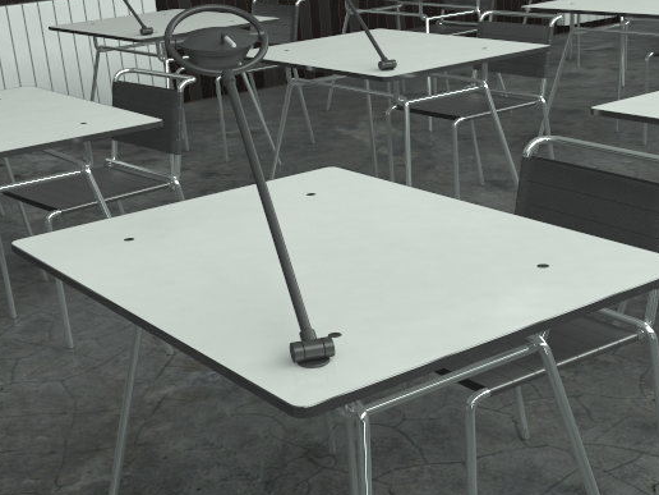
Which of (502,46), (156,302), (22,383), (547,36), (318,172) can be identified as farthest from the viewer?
(547,36)

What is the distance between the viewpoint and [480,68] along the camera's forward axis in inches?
171

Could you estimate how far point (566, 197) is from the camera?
2.18 m

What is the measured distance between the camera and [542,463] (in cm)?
244

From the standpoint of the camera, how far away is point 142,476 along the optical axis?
249 cm

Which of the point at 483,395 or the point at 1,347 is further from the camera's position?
the point at 1,347

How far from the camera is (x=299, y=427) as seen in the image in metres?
2.66

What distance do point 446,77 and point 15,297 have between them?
161 cm

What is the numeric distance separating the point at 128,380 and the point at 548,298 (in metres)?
0.87

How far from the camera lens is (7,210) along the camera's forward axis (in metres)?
4.70

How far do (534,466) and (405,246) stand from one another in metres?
0.85

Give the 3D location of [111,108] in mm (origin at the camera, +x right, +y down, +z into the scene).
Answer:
(-603, -386, 3134)

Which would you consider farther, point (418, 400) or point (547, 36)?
point (547, 36)

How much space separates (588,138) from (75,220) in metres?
2.36

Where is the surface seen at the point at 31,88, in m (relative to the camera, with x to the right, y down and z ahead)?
(-0.94, -0.50, 3.55)

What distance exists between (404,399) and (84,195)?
6.15 ft

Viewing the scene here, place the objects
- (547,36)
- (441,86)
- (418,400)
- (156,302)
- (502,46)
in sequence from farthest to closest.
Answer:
(441,86) → (547,36) → (502,46) → (418,400) → (156,302)

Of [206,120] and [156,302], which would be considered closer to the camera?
[156,302]

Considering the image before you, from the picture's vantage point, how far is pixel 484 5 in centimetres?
611

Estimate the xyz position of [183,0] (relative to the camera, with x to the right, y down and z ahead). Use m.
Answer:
(-0.86, -1.44, 6.63)

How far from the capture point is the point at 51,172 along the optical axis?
17.4 feet

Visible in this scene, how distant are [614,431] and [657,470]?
0.18m

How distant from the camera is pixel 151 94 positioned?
3.36m
